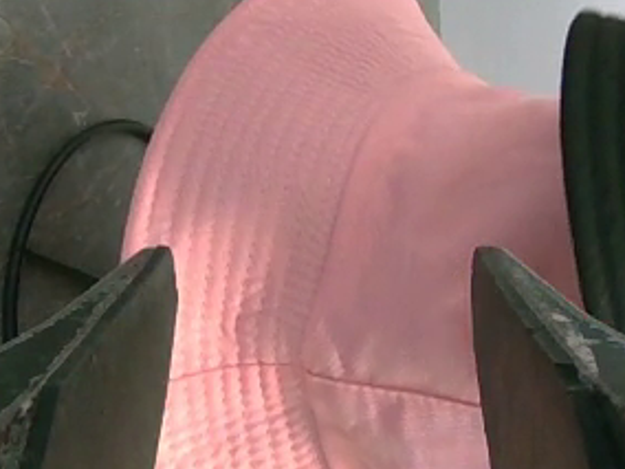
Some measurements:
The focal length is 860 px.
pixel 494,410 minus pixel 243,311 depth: -5 in.
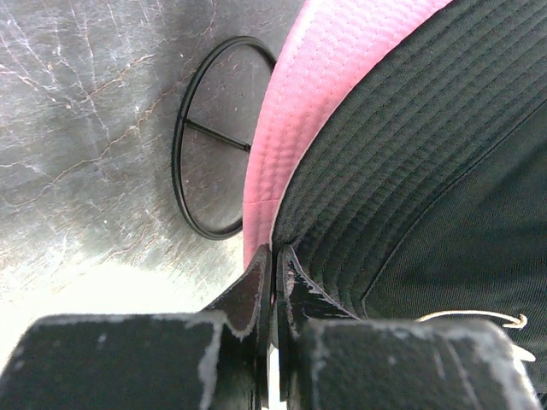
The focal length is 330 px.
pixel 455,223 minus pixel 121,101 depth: 1 in.
